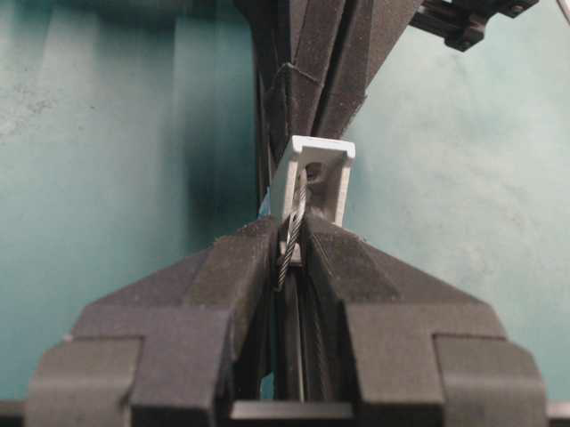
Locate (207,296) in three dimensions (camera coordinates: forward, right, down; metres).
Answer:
(0.095, -0.011, 0.015)

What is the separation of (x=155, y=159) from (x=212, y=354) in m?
0.156

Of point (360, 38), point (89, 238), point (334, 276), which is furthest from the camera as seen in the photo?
point (89, 238)

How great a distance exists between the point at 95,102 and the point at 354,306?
0.571 feet

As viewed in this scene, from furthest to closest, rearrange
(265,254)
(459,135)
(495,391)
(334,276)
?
1. (459,135)
2. (265,254)
3. (334,276)
4. (495,391)

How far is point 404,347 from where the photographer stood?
7.8 cm

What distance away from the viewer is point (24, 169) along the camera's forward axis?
20.5cm

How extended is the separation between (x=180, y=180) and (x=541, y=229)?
6.28 inches

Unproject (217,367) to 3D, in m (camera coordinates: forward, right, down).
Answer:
(0.073, -0.007, 0.020)

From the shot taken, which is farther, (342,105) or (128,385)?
(342,105)

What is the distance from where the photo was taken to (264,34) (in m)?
0.187

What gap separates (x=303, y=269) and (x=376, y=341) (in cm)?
7.8

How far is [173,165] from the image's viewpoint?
0.223 meters

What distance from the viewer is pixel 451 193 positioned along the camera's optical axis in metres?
0.250

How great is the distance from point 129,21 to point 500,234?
7.53 inches

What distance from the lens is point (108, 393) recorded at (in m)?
0.068

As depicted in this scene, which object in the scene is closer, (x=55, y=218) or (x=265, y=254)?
(x=265, y=254)

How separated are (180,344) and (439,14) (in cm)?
18.0

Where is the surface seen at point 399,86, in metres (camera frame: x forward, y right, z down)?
(0.280, 0.061, -0.061)

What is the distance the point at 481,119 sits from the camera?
0.281m

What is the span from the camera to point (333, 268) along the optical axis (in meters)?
0.114

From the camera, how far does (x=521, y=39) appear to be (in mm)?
326

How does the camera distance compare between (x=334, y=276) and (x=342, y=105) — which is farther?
(x=342, y=105)
